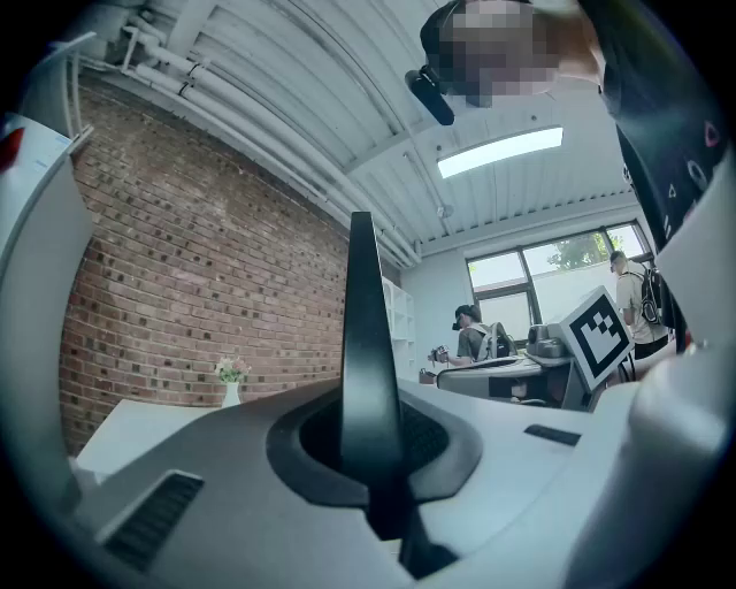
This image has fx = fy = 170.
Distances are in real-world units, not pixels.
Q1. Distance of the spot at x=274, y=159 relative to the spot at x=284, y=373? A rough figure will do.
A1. 6 ft

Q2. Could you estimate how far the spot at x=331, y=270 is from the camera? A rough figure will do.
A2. 6 ft

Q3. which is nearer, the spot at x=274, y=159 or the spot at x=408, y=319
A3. the spot at x=274, y=159

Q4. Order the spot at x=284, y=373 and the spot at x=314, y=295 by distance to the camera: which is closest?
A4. the spot at x=284, y=373

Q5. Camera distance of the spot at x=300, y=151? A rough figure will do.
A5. 4 ft

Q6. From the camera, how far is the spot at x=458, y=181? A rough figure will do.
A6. 6 ft

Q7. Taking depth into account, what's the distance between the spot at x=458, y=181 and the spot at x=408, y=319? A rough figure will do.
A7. 7 ft

